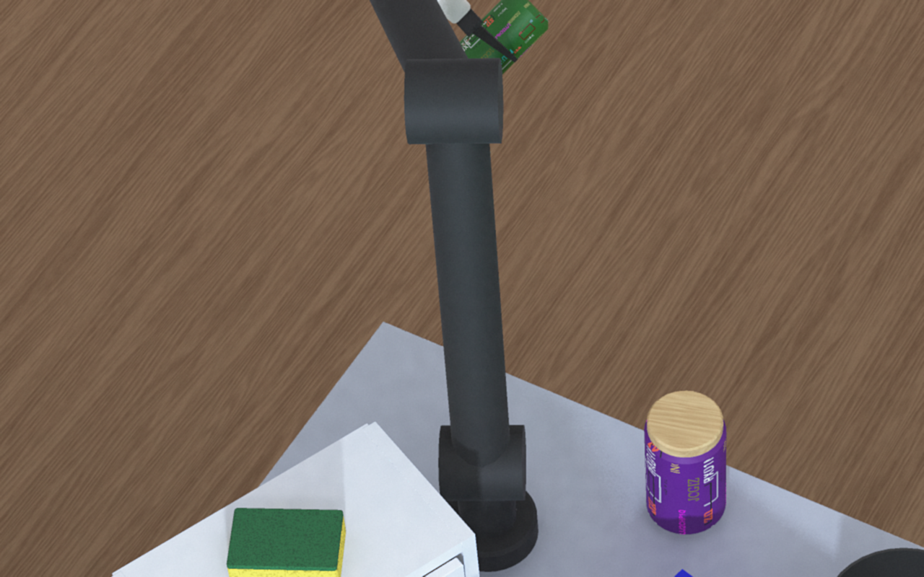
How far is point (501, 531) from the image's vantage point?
3.16 meters

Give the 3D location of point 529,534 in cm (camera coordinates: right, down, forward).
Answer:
(7.1, 26.0, 316.3)

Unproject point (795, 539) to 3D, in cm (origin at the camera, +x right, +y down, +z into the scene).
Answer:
(35.5, 26.7, 317.6)

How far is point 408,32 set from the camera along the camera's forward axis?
286.2 centimetres

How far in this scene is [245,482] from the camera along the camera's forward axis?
431.5 cm

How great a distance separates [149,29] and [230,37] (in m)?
0.14

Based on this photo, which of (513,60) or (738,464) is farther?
(738,464)

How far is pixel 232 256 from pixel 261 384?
26.0cm

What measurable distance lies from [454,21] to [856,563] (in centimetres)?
74.3

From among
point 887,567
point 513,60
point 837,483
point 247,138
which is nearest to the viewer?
point 887,567

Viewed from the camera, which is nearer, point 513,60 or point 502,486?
point 502,486

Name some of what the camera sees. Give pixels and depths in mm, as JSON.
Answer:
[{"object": "jar", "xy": [685, 462], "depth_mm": 3085}]

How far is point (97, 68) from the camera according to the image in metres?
4.88

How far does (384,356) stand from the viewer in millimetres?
3373

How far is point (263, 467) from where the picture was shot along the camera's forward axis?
4330mm

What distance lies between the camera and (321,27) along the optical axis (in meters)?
4.90

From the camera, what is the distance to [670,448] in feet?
10.10

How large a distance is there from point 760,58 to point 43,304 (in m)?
1.21
